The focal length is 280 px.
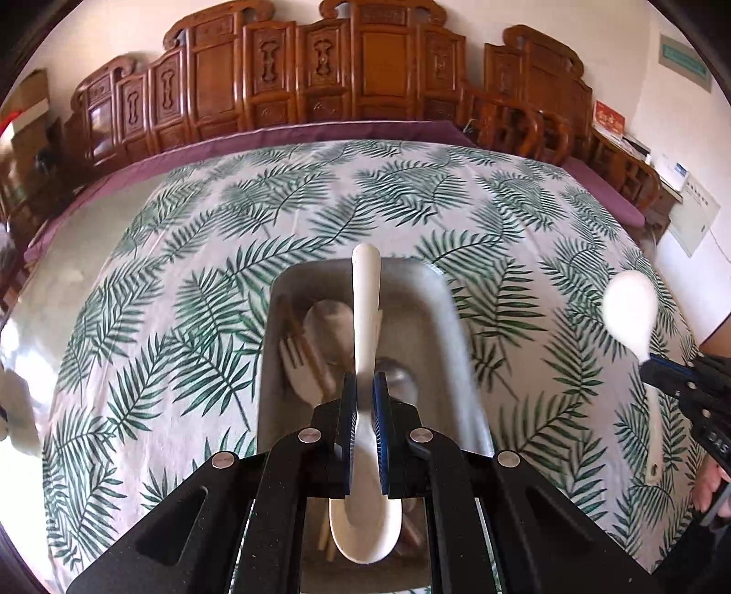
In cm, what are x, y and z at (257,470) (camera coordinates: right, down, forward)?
(-3.3, 5.0, 7.2)

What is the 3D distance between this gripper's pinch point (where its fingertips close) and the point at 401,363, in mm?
87

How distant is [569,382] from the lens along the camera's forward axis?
0.203 metres

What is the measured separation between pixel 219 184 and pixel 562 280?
0.528 m

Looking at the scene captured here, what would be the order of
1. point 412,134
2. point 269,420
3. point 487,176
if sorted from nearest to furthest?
point 269,420
point 487,176
point 412,134

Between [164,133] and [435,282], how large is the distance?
1.402m

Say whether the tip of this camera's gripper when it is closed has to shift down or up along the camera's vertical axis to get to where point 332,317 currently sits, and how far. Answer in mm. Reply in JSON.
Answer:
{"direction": "up", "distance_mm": 30}

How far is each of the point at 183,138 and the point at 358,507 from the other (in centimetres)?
141.7

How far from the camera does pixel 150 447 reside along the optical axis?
15.7 cm

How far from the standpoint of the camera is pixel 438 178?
0.408 m

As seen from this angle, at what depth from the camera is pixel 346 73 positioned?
32.47 inches

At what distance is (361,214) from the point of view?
333mm

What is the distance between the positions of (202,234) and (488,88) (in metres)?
1.307

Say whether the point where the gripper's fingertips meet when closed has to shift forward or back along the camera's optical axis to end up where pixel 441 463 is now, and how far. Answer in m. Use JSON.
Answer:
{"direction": "back", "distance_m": 0.062}

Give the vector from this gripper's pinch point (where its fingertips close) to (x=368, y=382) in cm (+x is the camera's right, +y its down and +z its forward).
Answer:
(0.2, -0.2, -0.4)

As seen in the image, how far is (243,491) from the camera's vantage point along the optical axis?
2.54 inches

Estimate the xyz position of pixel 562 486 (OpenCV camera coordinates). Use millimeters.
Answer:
(156, 139, 148)

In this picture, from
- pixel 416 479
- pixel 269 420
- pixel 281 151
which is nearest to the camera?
pixel 416 479

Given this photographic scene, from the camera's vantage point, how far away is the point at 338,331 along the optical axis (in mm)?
212

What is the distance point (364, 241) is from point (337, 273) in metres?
0.104

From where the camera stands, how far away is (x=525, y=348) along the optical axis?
8.87 inches

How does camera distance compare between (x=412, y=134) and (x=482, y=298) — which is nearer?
(x=482, y=298)

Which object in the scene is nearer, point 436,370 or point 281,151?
point 436,370

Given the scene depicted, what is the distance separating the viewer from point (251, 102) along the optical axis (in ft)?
2.793

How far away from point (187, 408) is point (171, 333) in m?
0.081

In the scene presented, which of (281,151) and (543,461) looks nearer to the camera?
(543,461)

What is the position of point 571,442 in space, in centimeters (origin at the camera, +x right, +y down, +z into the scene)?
(17.4, 11.0, 17.0)
